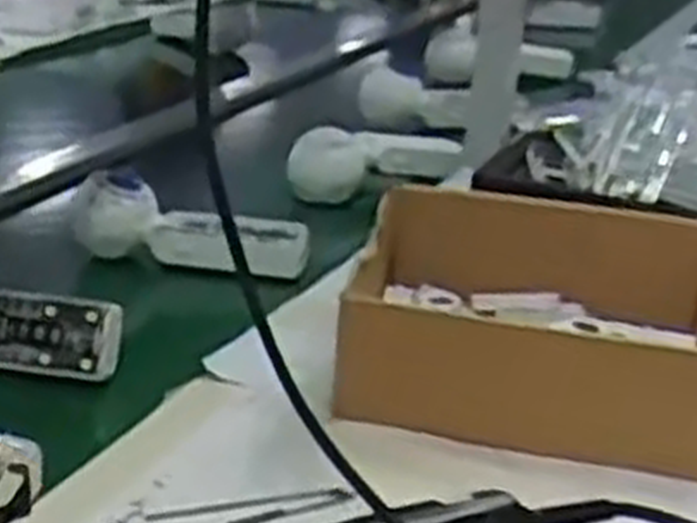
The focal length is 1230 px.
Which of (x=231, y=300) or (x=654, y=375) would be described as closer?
(x=654, y=375)

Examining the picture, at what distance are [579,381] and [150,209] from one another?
369mm

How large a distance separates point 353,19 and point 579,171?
137.3 cm

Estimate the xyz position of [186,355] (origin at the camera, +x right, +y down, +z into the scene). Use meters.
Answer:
(-0.126, 0.073, 0.955)

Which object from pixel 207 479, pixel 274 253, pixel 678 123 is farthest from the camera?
pixel 678 123

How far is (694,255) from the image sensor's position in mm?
832

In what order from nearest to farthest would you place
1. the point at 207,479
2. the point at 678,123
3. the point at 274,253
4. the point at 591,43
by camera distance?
the point at 207,479
the point at 274,253
the point at 678,123
the point at 591,43

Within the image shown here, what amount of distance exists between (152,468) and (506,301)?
1.014 feet

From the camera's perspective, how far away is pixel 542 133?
117.0 centimetres

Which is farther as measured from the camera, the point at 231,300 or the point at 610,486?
the point at 231,300

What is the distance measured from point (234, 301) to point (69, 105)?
974mm

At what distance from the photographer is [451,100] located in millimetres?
1364

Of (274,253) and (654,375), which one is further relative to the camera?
(274,253)

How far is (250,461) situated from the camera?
60.5 centimetres

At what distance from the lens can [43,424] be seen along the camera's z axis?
2.347 ft

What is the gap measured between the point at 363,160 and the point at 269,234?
0.211 metres

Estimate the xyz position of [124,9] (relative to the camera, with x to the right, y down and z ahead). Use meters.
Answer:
(-0.326, -0.366, 1.803)

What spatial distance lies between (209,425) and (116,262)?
0.991ft

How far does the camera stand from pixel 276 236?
2.932 feet

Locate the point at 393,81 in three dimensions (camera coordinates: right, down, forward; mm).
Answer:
(43, -184, 1317)

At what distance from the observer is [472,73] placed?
1.556 meters

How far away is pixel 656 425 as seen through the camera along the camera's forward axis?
2.089ft

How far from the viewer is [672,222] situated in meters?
0.815
